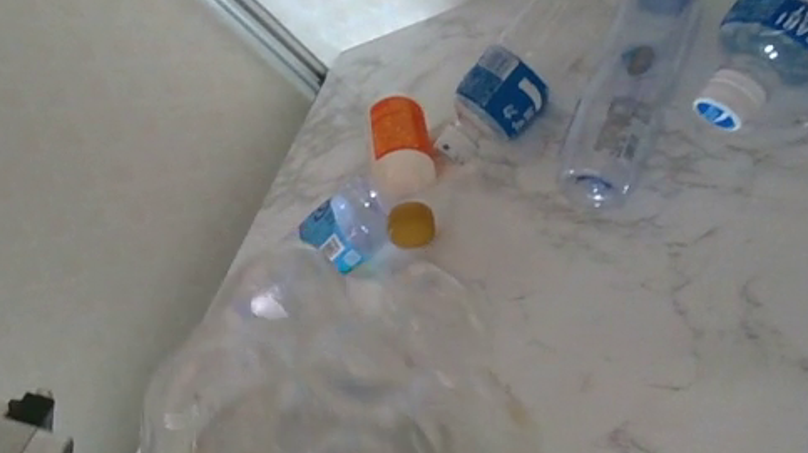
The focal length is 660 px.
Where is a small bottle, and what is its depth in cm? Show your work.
Location: (402, 167)
Edges: (372, 153), (429, 142)
Size in pixels = sqrt((429 - 372)^2 + (153 - 142)^2) = 58 px
Physical size ≈ 5.1 cm
Distance = focal length * physical size / size in pixels = 660 * 5.1 / 58 = 58.0 cm
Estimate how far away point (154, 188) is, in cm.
84.4
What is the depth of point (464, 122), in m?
0.540
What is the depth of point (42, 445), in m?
0.180
